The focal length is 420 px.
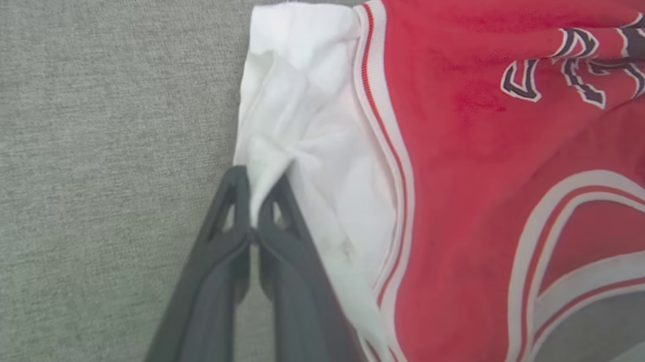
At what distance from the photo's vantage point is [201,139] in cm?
16.5

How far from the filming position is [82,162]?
0.146 m

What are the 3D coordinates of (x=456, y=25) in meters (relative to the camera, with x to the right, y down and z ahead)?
(0.070, -0.081, 0.218)

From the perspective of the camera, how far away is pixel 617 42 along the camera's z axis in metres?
0.233

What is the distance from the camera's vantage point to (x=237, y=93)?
17.5 centimetres

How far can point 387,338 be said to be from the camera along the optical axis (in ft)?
0.576

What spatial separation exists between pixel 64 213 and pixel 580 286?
0.245 metres

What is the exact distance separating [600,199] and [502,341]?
0.324 ft

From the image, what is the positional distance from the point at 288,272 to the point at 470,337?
0.143 meters

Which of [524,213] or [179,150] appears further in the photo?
[524,213]

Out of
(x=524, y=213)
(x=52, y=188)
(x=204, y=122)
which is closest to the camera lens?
(x=52, y=188)

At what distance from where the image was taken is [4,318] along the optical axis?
0.129 m

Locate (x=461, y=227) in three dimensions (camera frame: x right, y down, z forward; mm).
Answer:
(61, 20, 194)

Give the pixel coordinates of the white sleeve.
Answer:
[306,102]

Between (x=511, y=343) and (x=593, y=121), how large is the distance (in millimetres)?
123

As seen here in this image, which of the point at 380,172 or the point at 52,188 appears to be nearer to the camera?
the point at 52,188

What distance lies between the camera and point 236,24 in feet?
0.600

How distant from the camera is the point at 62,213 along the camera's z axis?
0.141 meters
